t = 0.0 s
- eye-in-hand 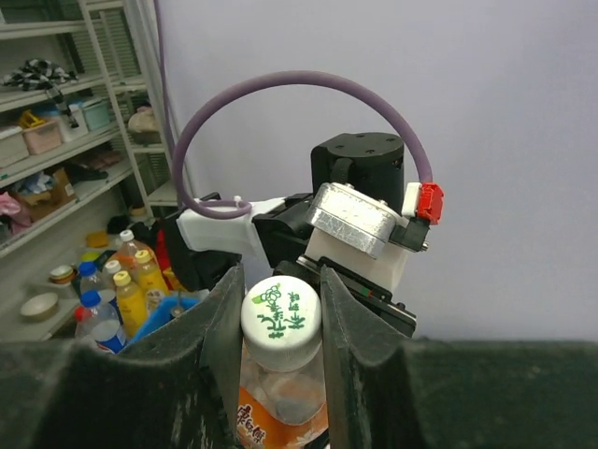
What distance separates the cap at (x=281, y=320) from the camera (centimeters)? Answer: 12.3
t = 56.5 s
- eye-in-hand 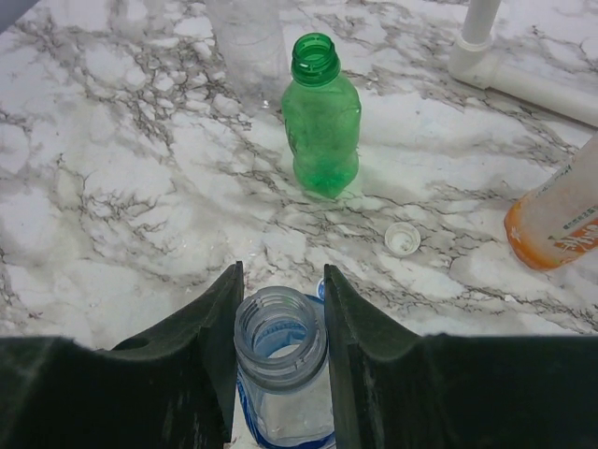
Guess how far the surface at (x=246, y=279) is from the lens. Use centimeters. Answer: 33.7
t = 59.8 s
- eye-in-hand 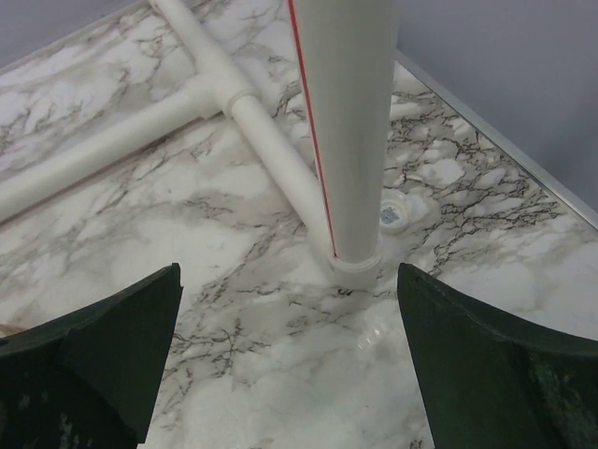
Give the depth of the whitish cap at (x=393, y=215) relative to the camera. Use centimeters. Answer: 25.8
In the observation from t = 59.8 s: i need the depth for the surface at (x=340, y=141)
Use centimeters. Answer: 10.9
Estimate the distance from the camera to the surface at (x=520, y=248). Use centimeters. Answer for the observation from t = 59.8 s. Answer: 24.0
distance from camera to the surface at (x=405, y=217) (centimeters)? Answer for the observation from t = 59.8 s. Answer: 25.6
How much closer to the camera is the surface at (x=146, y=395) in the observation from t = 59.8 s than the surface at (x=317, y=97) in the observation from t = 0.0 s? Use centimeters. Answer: 50.9
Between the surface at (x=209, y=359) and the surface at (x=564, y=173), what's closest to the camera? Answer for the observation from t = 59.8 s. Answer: surface at (x=209, y=359)
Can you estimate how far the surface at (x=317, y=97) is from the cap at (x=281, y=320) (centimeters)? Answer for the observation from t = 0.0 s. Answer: 56.3
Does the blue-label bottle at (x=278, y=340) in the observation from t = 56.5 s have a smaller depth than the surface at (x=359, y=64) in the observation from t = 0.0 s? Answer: yes
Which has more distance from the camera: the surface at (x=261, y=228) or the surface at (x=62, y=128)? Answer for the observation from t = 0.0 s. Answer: surface at (x=62, y=128)
